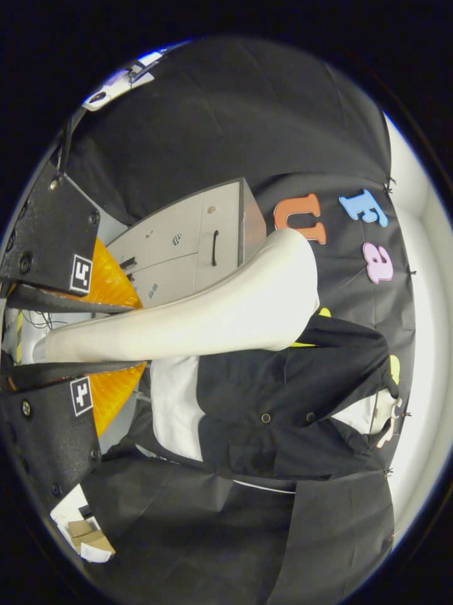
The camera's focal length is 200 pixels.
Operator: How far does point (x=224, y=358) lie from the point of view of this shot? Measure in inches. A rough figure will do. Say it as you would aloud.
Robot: Eighteen inches
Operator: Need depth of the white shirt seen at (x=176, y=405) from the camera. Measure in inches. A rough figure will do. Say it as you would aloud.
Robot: Nineteen inches
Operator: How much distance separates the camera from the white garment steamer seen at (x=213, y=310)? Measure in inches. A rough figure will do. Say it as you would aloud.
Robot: Five inches
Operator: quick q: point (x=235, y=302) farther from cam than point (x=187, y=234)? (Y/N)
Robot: N
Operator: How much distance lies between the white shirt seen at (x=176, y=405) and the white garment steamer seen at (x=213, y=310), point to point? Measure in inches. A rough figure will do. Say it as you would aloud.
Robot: Nineteen inches
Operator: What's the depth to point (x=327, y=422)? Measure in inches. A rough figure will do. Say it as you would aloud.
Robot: Fifteen inches
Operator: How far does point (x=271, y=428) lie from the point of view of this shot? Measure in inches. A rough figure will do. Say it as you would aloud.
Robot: Sixteen inches
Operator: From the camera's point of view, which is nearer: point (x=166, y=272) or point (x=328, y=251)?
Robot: Point (x=166, y=272)
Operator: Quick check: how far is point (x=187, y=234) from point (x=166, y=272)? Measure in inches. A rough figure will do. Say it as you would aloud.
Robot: Six inches
